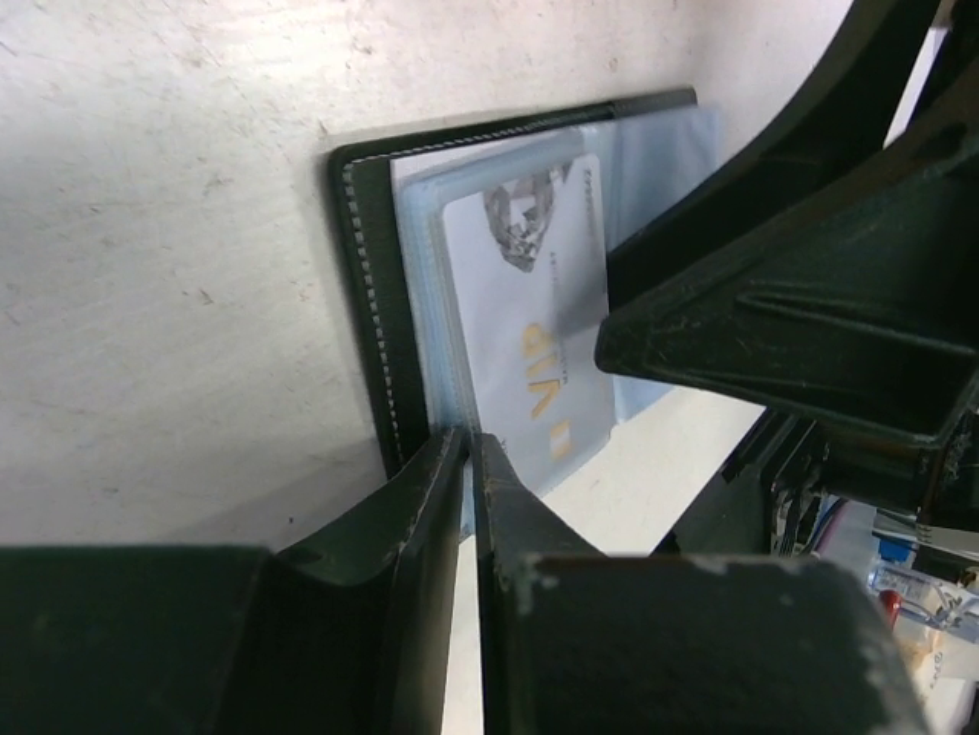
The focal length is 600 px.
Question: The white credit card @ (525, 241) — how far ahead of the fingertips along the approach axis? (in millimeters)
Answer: roughly 38 mm

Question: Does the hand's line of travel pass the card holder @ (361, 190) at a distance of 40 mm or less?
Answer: nope

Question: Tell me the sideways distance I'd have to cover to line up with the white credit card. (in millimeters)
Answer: 14 mm to the right

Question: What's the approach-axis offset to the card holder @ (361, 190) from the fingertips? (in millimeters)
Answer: roughly 24 mm

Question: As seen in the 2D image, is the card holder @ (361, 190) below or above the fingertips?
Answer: above

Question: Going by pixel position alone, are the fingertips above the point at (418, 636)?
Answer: yep

